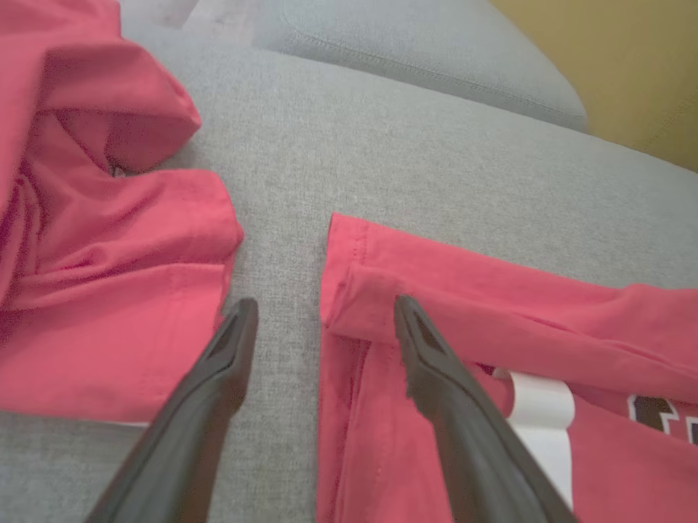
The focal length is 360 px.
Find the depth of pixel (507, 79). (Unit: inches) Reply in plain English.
The z-distance from the camera to pixel (507, 79) is 22.1 in.
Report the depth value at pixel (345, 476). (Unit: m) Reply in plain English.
Relative to the camera, pixel (345, 476) sits at a depth of 0.108 m.
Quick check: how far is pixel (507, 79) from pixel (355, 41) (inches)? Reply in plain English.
A string stretched from pixel (507, 79) to pixel (355, 41) would measure 9.5 in.
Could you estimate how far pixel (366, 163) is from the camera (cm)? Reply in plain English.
Measured from the camera, pixel (366, 163) is 22.3 cm away.
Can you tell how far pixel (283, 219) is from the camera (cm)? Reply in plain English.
The distance from the camera to pixel (283, 219) is 17.3 cm.
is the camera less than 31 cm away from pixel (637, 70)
No.
